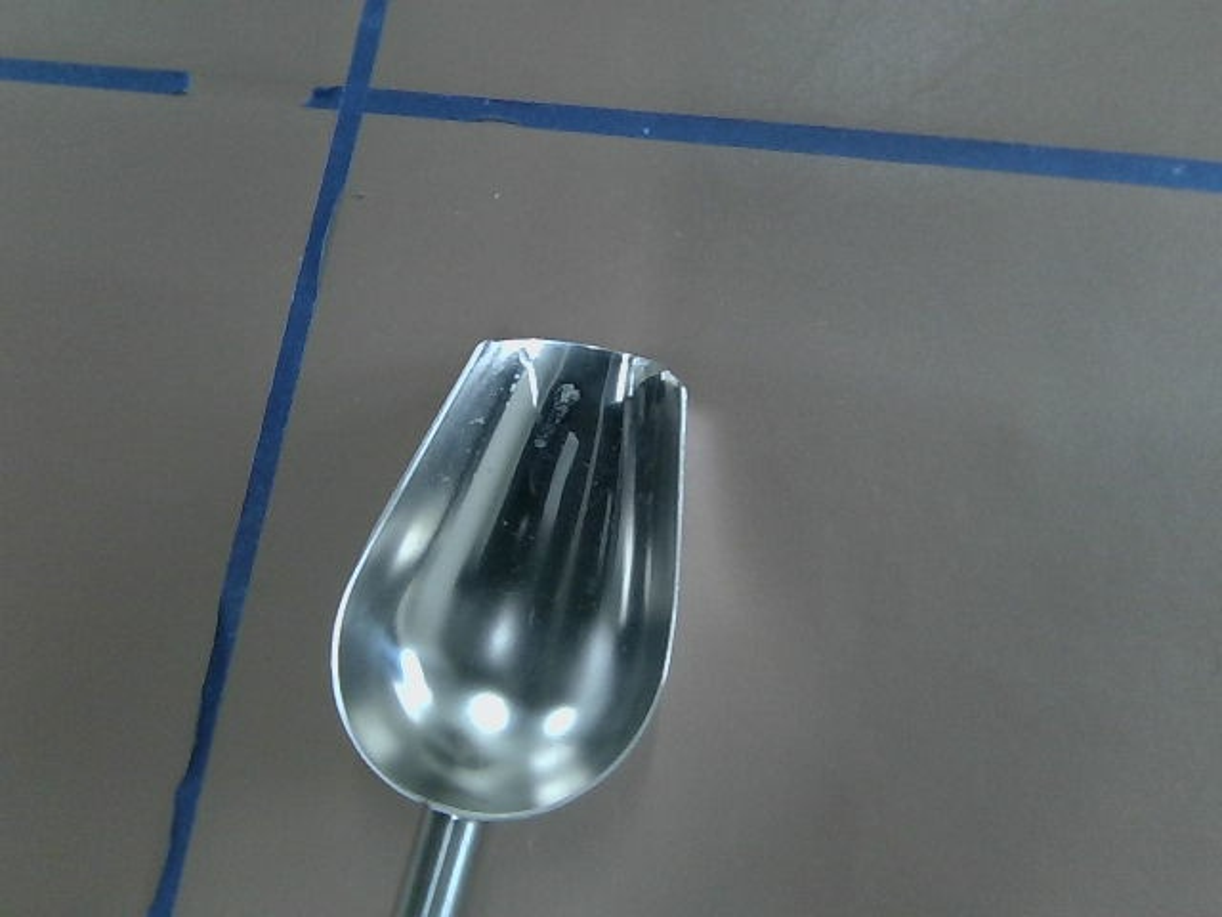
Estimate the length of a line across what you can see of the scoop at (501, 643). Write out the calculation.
Physical size ~ 17.6 cm
Edges: (469, 872), (545, 341)
Size in the image = sqrt((545 - 469)**2 + (872 - 341)**2) = 536 px
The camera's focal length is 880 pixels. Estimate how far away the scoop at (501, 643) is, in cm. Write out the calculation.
Distance from the camera = focal length * physical size / size in the image = 880 * 17.6 / 536 = 28.9 cm
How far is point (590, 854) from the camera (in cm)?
28.2
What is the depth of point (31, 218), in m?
0.353
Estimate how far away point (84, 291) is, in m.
0.345
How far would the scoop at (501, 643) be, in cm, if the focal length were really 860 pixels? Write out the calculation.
Distance from the camera = focal length * physical size / size in the image = 860 * 17.6 / 536 = 28.2 cm
